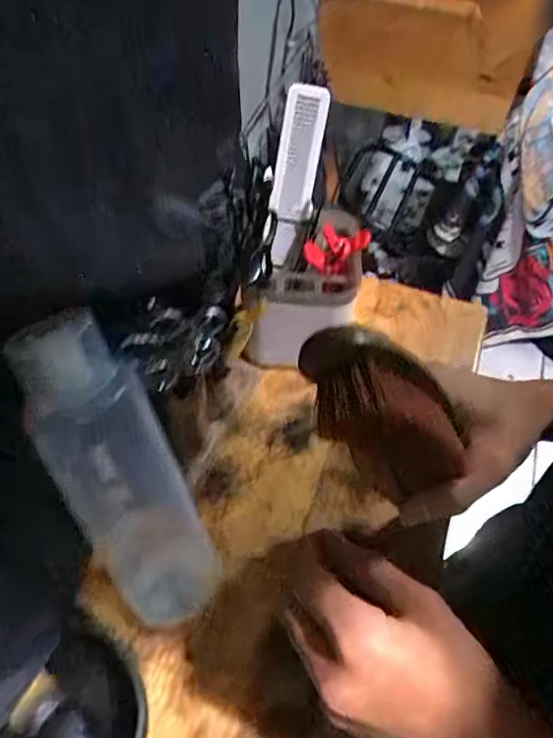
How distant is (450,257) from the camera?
5.060 feet

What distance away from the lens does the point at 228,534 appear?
0.41m

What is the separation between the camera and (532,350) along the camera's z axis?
153.7 cm

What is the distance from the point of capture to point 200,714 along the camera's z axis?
348 mm

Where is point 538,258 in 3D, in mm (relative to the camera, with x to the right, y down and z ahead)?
(602, -254, 1310)

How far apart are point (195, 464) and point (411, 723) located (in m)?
0.24

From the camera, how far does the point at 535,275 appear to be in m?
1.40

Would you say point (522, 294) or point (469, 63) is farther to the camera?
point (522, 294)

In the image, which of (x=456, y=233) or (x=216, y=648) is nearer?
(x=216, y=648)

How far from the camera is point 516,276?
1428 millimetres

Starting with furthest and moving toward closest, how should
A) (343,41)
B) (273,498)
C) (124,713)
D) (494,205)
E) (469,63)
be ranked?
(494,205) → (469,63) → (343,41) → (273,498) → (124,713)

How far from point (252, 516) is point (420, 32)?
91.2cm

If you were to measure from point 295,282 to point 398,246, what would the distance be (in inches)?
56.55

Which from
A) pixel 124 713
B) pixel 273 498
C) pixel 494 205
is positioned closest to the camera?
pixel 124 713

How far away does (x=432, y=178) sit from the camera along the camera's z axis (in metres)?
1.91

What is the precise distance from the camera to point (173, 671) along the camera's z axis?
36.0 centimetres

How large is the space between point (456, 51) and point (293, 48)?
1.191 ft

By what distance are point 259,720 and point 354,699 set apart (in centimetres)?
13.9

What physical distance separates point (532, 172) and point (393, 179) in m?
0.62

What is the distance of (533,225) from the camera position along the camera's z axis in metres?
1.26

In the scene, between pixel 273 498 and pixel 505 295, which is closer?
pixel 273 498

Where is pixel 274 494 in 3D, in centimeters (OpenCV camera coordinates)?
(-0.2, 9.5, 43.4)

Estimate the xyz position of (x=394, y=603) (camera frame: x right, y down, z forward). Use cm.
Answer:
(5.5, 11.0, 26.8)
